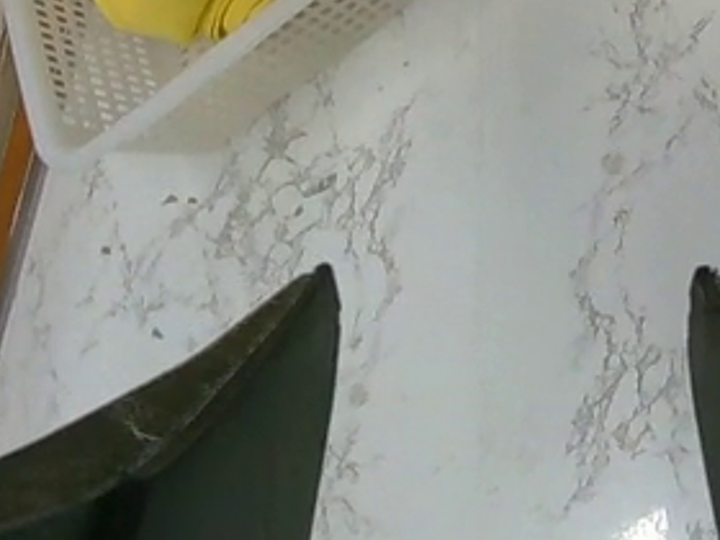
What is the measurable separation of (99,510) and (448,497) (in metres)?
0.483

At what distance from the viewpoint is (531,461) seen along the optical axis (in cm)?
51.9

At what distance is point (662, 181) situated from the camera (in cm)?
51.0

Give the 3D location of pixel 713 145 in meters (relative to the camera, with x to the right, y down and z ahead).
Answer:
(0.182, -0.063, 0.497)

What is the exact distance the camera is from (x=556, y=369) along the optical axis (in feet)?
1.712

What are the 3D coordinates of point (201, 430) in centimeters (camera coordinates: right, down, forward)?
(-1.4, 1.4, 9.4)

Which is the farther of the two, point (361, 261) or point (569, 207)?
point (361, 261)

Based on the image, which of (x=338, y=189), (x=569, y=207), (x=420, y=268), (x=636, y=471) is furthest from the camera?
(x=338, y=189)

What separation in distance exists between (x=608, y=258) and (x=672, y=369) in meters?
0.068

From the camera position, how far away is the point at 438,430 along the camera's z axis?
554 millimetres

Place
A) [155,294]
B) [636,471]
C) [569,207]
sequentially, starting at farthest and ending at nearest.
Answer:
1. [155,294]
2. [569,207]
3. [636,471]

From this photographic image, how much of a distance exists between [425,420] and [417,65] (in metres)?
0.216

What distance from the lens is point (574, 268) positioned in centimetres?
52.8

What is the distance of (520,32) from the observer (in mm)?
581

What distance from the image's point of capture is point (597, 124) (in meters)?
0.538

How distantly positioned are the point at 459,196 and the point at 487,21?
11.1cm

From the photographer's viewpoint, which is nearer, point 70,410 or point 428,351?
point 428,351

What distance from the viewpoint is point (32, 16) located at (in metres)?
0.684

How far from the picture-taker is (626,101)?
1.745 feet

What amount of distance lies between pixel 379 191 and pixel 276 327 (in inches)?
19.40

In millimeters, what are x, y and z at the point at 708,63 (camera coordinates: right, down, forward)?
(185, -109, 508)

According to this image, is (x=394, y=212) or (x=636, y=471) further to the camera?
(x=394, y=212)

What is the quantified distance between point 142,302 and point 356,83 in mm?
206
